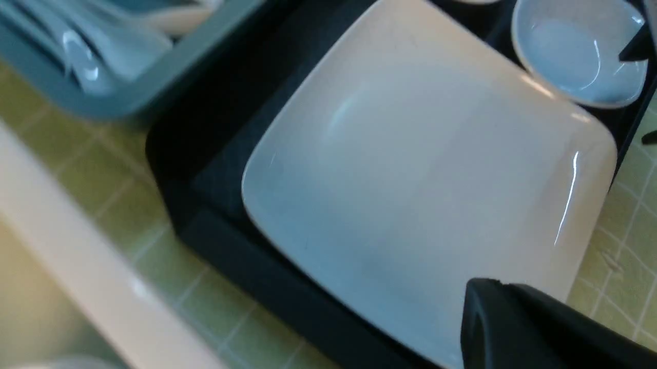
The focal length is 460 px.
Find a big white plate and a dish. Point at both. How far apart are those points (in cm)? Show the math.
Big white plate: pixel (429, 170), depth ≈ 35.4 cm
Dish: pixel (571, 35), depth ≈ 40.9 cm
Difference in the image plane ≈ 18.3 cm
Depth difference = 40.9 - 35.4 = 5.5 cm
Distance = √(difference in the image plane² + depth difference²) = √(18.3² + 5.5²) = 19.1 cm
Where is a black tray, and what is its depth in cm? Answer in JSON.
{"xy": [206, 136], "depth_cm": 33.5}
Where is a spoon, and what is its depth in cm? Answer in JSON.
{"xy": [131, 46], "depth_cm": 32.7}
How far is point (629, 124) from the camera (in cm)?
40.3
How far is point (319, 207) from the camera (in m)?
0.327
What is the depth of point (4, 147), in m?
0.178
